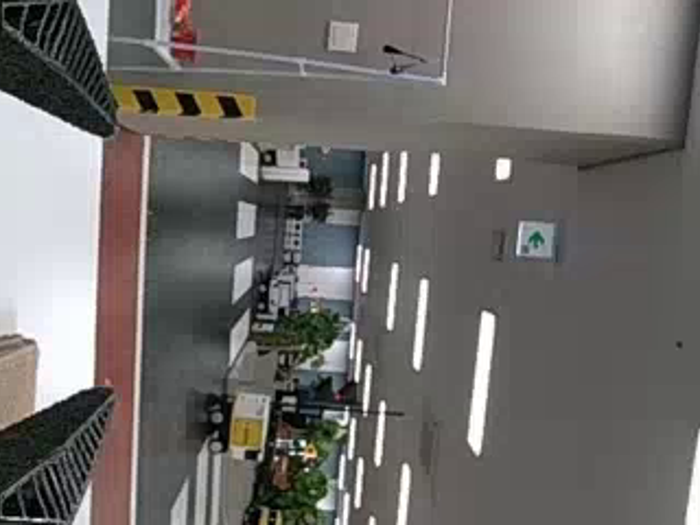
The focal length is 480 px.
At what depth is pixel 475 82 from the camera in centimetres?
210.2

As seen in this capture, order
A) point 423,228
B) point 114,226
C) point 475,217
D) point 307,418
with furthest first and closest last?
point 307,418 > point 423,228 > point 475,217 > point 114,226

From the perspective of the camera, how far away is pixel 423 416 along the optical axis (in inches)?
247.54

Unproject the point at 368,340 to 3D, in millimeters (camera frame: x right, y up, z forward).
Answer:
(374, -1650, 10161)

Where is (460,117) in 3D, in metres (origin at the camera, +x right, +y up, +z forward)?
(0.476, 0.634, 2.107)

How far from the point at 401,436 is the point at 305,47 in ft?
21.322

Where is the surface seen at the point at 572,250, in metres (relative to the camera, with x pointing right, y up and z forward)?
(1.360, 0.074, 3.045)

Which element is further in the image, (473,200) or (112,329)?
(473,200)

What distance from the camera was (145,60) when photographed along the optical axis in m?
1.954

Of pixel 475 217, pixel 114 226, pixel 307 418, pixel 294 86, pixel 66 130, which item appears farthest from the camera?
pixel 307 418

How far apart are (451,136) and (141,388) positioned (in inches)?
102.80

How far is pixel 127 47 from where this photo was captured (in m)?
1.933

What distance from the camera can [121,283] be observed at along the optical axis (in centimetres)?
276.6

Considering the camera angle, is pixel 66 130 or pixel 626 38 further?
pixel 626 38

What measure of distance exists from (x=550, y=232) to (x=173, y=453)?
3585 millimetres

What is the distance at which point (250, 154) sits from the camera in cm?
757.5

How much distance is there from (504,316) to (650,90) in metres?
2.207

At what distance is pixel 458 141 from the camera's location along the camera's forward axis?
2.483 metres

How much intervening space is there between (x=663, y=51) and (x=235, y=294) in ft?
19.092

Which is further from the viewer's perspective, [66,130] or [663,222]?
[663,222]

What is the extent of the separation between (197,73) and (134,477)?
8.997 feet

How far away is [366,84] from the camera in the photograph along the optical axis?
2.072 meters

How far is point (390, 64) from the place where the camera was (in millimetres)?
2084
